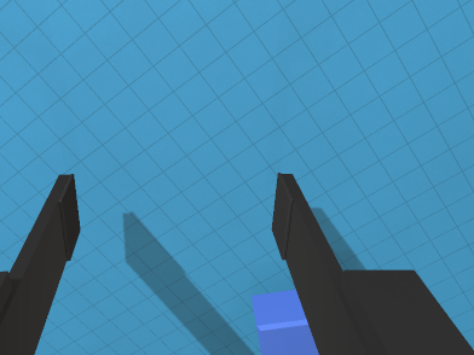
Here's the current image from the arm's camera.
the block at pixel (285, 341) less than 4.4 inches from the end effector fingertips Answer: Yes.
point (412, 28) less than 7 inches from the end effector fingertips Answer: Yes.
point (400, 62) less than 1 inch from the end effector fingertips Answer: No.
